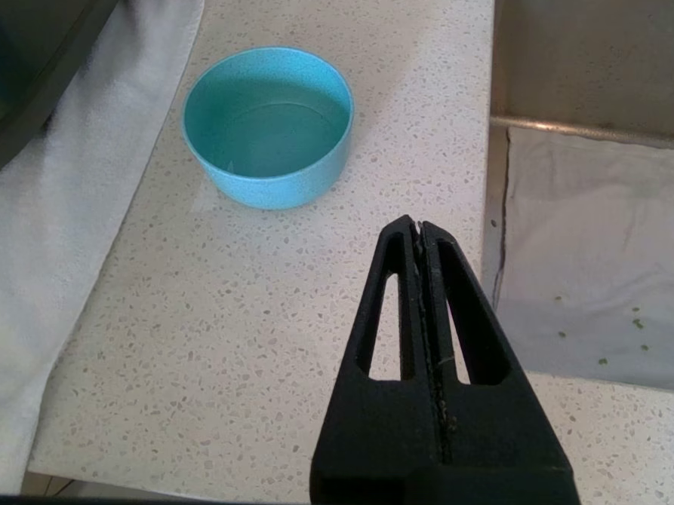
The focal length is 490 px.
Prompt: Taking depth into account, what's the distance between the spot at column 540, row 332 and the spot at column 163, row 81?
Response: 42.2 cm

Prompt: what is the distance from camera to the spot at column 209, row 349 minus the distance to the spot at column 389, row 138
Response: -5.7 cm

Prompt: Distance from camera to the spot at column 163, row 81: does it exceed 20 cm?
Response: yes

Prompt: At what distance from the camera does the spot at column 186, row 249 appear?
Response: 33.6 cm

